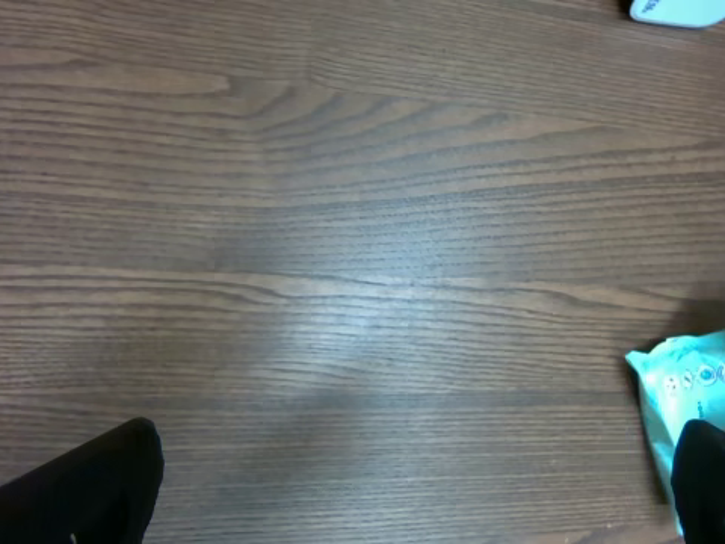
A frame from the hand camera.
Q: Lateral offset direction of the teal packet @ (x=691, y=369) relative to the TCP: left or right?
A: right
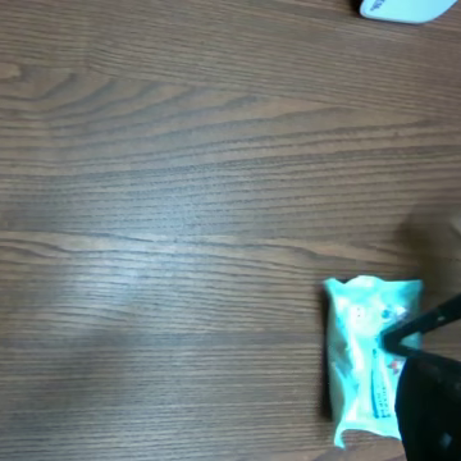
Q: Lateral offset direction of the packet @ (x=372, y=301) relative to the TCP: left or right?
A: right
